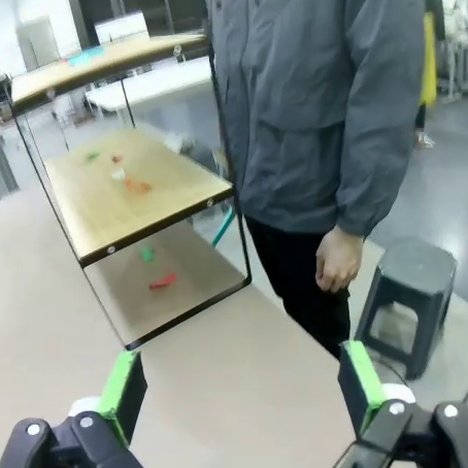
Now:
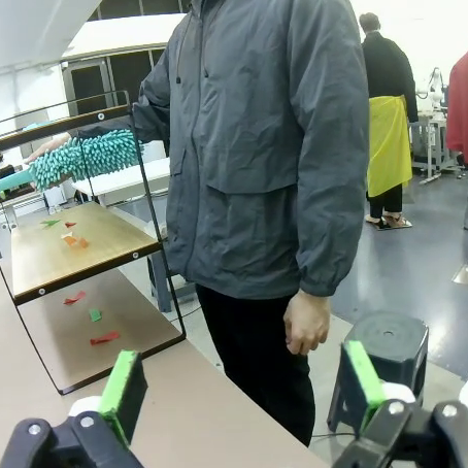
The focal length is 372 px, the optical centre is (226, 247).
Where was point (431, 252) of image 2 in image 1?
[452, 176]
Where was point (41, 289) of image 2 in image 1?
[111, 247]
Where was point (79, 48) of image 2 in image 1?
out of view
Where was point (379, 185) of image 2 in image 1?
hidden
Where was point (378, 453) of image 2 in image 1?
on the gripper
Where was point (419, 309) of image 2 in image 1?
[440, 236]
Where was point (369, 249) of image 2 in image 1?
hidden
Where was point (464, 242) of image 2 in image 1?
out of view
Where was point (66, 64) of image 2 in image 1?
out of view
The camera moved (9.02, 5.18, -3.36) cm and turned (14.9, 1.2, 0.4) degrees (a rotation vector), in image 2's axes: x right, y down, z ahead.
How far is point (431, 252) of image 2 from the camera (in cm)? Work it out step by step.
In image 1: (452, 176)
Lens distortion: too large to triangulate
Depth by eye ≈ 239.5 cm
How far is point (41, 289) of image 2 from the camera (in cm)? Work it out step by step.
In image 1: (111, 247)
Lens distortion: too large to triangulate
Depth by eye ≈ 41.3 cm
